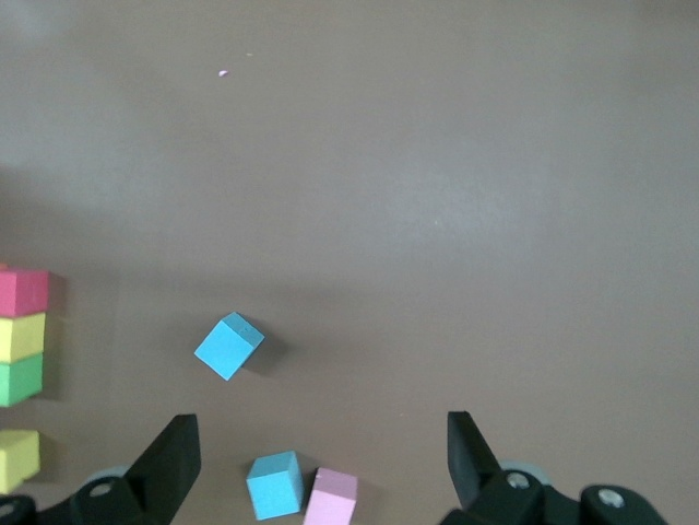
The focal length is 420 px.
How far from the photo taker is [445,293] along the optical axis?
0.602m

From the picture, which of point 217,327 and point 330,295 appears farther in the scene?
point 330,295

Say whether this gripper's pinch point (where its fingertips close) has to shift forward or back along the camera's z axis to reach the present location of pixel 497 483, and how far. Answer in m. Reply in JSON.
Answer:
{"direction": "back", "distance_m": 0.061}

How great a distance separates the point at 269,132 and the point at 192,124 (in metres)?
0.112

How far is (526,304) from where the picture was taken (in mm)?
597

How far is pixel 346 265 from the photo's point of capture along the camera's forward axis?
0.606 metres

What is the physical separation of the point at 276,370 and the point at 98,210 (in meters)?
0.352

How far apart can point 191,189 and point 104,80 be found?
20.1cm

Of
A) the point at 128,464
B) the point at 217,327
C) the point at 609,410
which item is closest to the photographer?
the point at 217,327

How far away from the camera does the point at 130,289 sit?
2.048 feet

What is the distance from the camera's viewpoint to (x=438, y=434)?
2.022 ft

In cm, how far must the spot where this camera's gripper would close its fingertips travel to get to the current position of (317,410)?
48.6

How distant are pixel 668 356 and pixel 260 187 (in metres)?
0.627

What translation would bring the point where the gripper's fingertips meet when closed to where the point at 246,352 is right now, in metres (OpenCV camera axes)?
(-0.130, 0.058, 0.397)

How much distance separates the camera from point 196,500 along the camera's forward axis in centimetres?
64.1

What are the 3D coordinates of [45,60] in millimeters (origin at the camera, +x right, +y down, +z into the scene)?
(-444, -294, 606)

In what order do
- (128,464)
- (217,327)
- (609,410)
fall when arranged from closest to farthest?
(217,327) < (609,410) < (128,464)

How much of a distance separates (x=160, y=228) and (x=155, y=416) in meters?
0.284

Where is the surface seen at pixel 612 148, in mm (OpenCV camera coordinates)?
(358, -160, 577)

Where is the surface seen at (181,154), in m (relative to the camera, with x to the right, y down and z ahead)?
(-0.245, -0.158, 0.607)

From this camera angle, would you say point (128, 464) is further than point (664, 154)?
Yes

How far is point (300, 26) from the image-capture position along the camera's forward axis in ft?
1.925

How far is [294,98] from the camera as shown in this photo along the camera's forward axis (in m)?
0.594

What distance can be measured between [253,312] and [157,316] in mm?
146

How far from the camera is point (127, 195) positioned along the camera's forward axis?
61.5 centimetres

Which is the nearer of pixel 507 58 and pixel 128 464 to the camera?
pixel 507 58

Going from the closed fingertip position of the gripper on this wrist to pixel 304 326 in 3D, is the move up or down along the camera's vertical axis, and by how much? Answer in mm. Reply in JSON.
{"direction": "down", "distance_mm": 30}
